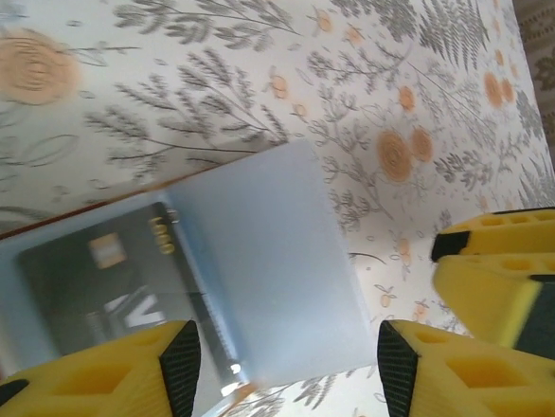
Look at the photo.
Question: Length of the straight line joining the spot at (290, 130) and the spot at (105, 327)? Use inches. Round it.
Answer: 5

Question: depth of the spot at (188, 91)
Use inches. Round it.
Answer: 7

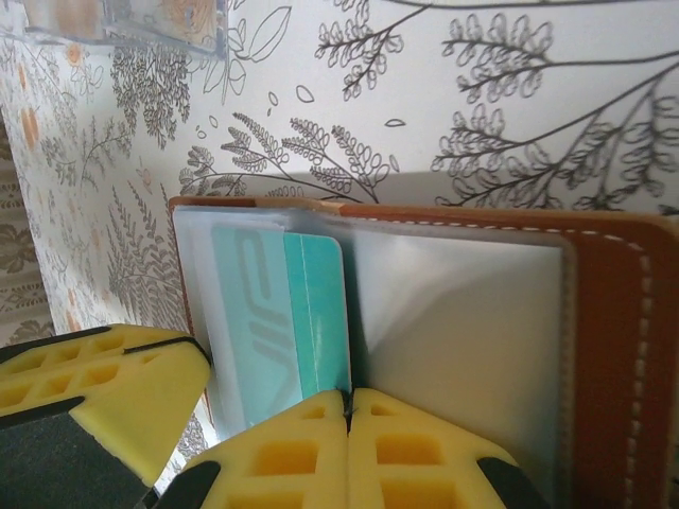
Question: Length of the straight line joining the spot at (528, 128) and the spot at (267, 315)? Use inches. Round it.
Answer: 3

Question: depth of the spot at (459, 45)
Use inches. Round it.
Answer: 3

